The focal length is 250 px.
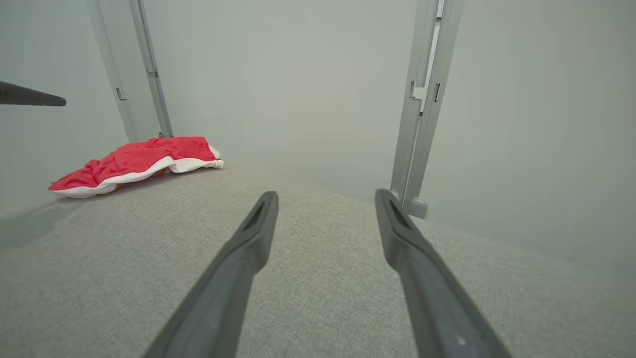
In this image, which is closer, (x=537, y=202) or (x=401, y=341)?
(x=401, y=341)

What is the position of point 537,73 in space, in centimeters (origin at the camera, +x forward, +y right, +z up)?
(39.6, 37.0, 17.5)

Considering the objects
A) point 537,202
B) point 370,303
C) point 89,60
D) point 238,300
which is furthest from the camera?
point 89,60

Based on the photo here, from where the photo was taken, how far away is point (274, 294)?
0.194 m

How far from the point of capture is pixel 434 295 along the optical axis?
0.061 metres

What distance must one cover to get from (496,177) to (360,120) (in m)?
0.310

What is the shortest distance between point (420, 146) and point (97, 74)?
0.886m

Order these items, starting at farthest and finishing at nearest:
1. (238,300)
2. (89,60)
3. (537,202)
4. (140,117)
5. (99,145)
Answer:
(140,117), (99,145), (89,60), (537,202), (238,300)

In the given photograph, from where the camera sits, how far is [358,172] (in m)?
0.651

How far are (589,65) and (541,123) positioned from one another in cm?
10.4

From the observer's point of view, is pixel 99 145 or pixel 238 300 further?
pixel 99 145

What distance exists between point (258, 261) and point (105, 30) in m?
0.934

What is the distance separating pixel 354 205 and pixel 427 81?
0.330 metres

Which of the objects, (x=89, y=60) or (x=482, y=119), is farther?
(x=89, y=60)

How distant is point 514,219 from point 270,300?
0.535 metres

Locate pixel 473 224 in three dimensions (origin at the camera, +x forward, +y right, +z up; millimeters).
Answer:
(541, 349, -105)

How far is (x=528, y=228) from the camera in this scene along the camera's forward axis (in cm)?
48.4

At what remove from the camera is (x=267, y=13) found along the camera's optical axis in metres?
0.623

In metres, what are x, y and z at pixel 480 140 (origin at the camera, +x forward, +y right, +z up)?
(0.478, 0.321, 0.072)

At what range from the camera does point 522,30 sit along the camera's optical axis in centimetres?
38.8

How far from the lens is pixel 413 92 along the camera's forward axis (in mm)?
513

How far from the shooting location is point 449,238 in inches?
10.63

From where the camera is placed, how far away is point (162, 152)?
0.393 meters
